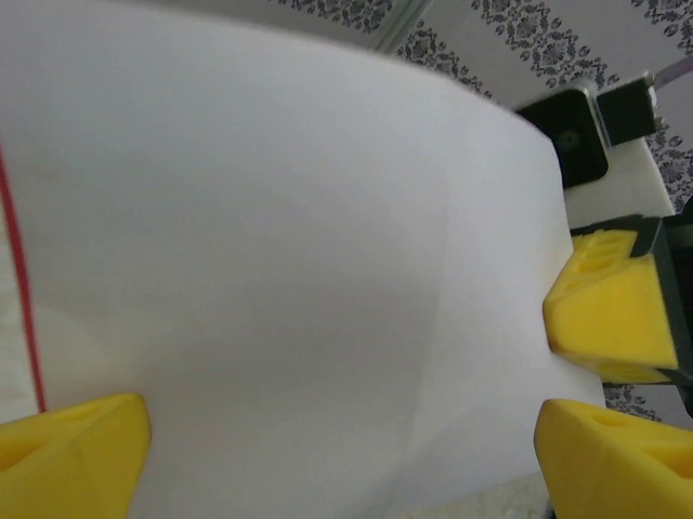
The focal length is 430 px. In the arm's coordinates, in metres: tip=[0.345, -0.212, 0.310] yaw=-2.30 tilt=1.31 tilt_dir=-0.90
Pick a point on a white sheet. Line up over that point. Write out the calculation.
White sheet: pixel (297, 251)
Spot straight below the gripper: (294, 450)
Error right in the image: about -0.020 m
Error up in the image: about 0.036 m
Image right, in the arm's axes = (cos(yaw), sin(yaw)) = (cos(-2.30), sin(-2.30)) = (-0.666, -0.746)
Image up, in the arm's axes = (-sin(yaw), cos(yaw)) = (0.746, -0.666)
Move = error right * image right + error up * image up = -0.020 * (-0.666, -0.746) + 0.036 * (0.746, -0.666) = (0.040, -0.009) m
Target = tip + move = (0.345, -0.212) + (0.040, -0.009) = (0.385, -0.221) m
Distance to move = sqrt(0.040^2 + (-0.009)^2) = 0.041 m
Lined up already (within 0.02 m)? 0.041 >= 0.02, so no
